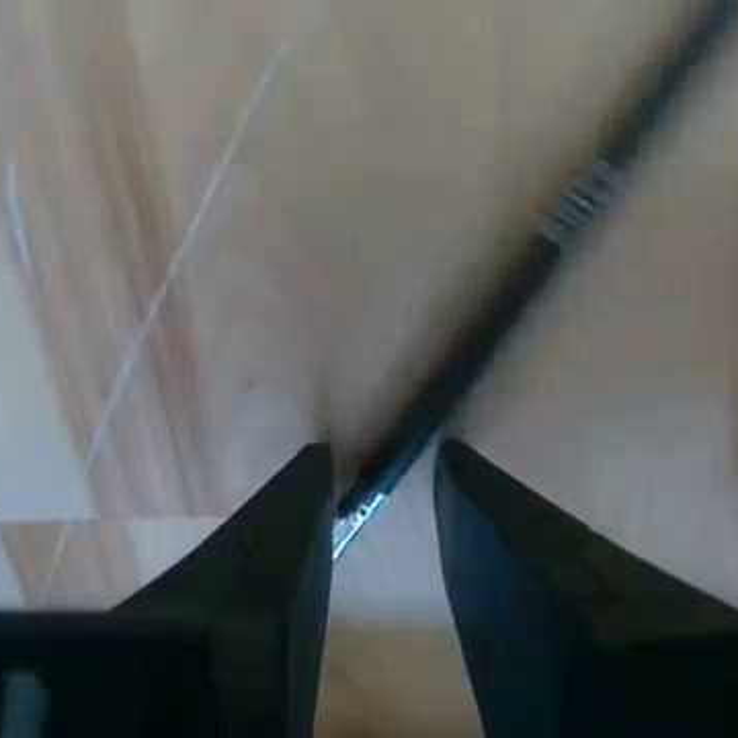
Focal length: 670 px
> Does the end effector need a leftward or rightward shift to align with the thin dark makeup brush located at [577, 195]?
right
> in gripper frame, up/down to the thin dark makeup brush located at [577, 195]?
0.047m up
